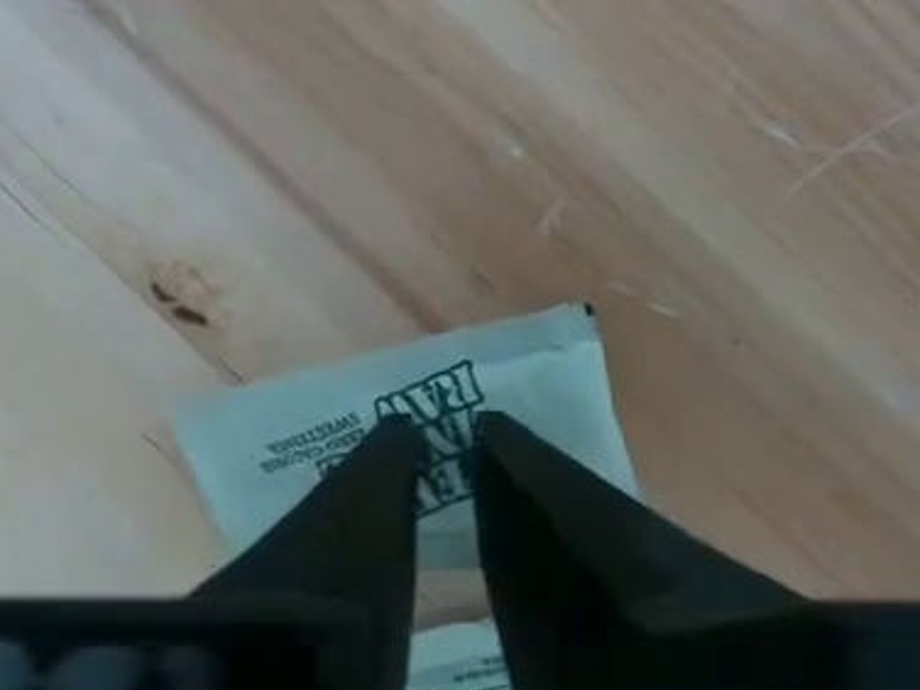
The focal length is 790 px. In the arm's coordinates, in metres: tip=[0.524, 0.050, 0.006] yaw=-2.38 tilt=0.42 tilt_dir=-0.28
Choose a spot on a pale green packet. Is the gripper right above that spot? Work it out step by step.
Pale green packet: pixel (321, 439)
Spot straight below the gripper: (456, 445)
Error right in the image: about -0.018 m
Error up in the image: about 0.002 m
Image right, in the arm's axes = (cos(yaw), sin(yaw)) = (cos(-2.38), sin(-2.38)) = (-0.724, -0.690)
Image up, in the arm's axes = (-sin(yaw), cos(yaw)) = (0.690, -0.724)
Move = error right * image right + error up * image up = -0.018 * (-0.724, -0.690) + 0.002 * (0.690, -0.724) = (0.014, 0.011) m
Goal = tip + move = (0.524, 0.050) + (0.014, 0.011) = (0.538, 0.061) m
Distance to move = sqrt(0.014^2 + 0.011^2) = 0.018 m
Lined up (within 0.02 m)? 0.018 < 0.02, so yes
